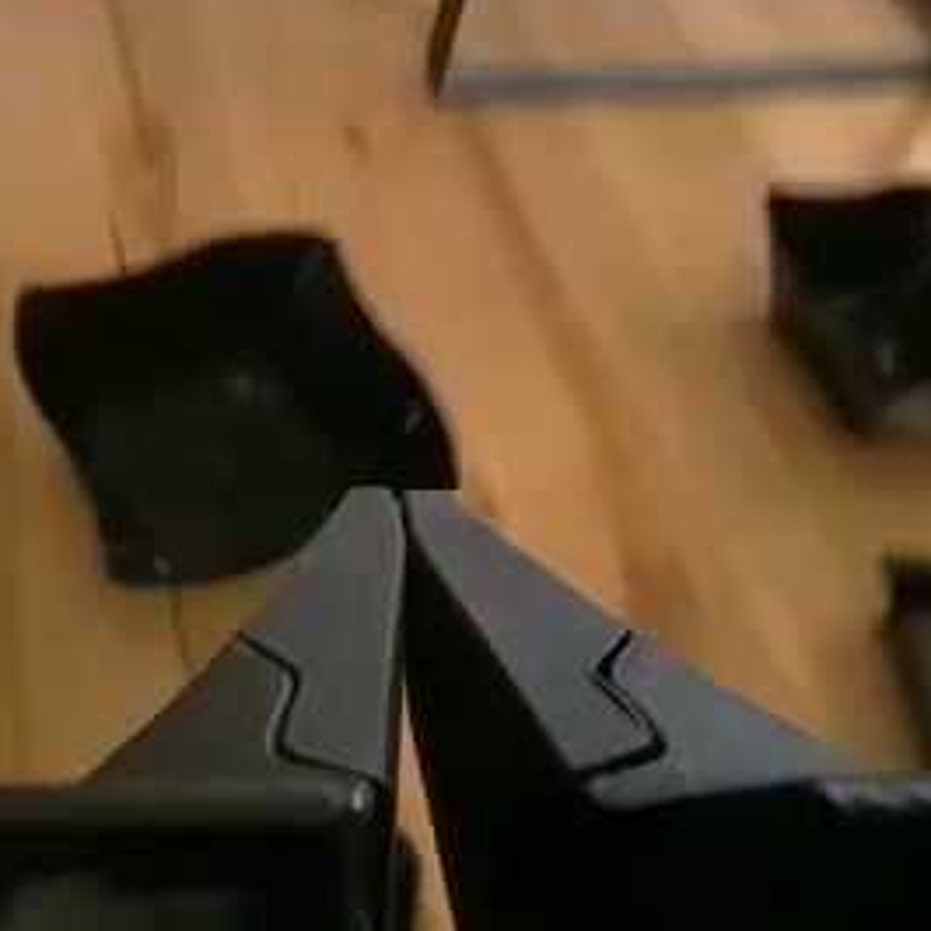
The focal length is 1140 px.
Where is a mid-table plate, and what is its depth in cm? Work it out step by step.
Position in the image: (218, 400)
Edge pixels: (70, 462), (375, 329)
Size in the image = sqrt((375 - 70)**2 + (462 - 329)**2) = 333 px
True size ~ 8.5 cm
Distance from the camera = focal length * true size / size in the image = 1140 * 8.5 / 333 = 29.1 cm
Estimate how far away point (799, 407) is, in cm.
33.1
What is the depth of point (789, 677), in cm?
27.7
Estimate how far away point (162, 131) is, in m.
0.364
